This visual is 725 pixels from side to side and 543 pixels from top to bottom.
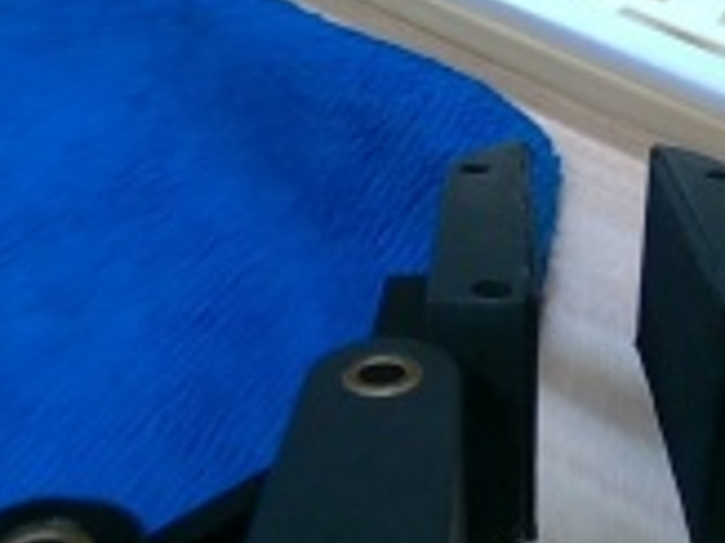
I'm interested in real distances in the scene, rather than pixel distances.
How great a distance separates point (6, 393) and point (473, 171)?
0.089 metres

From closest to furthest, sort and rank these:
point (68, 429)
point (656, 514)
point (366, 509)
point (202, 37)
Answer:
1. point (366, 509)
2. point (656, 514)
3. point (68, 429)
4. point (202, 37)

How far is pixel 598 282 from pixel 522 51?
0.150ft

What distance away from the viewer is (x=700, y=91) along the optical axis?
0.146 meters

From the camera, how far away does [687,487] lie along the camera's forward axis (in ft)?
0.277

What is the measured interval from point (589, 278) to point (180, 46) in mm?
85

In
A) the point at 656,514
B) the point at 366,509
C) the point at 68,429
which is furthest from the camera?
the point at 68,429

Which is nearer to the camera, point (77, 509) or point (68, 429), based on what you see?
point (77, 509)

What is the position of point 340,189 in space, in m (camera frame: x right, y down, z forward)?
(-0.003, -0.013, 0.157)

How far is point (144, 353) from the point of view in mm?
155

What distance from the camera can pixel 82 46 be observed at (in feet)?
0.630

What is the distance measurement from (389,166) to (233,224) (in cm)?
2.8

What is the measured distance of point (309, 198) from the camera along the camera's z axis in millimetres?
160

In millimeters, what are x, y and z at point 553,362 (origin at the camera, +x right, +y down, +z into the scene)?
(29, 14, 144)

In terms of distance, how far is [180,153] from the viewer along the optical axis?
17.5 cm

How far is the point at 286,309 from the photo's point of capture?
153 mm

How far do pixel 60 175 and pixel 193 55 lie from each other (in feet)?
0.102

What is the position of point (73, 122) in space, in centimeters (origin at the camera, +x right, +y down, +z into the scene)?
(-5.1, -2.7, 18.3)

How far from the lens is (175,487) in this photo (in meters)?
0.142

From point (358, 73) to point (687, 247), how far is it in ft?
0.284

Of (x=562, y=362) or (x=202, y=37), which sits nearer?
(x=562, y=362)

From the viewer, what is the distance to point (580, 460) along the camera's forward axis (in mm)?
136

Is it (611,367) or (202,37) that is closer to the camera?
(611,367)
